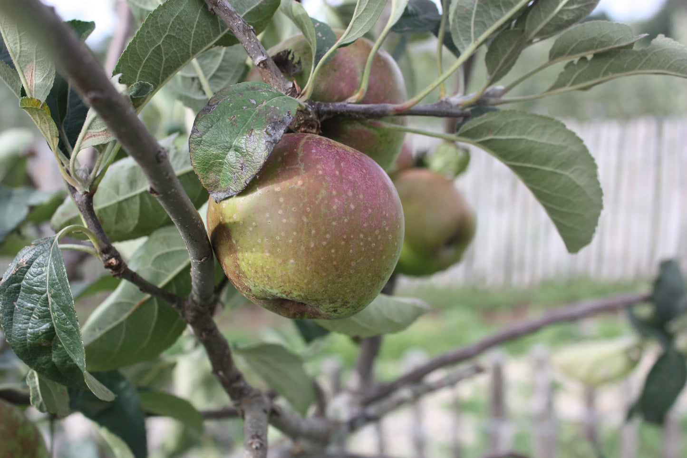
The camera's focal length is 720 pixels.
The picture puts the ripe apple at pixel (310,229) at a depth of 243 mm.
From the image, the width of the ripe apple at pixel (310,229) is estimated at 65 mm.
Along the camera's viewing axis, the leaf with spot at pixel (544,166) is 311 mm out.
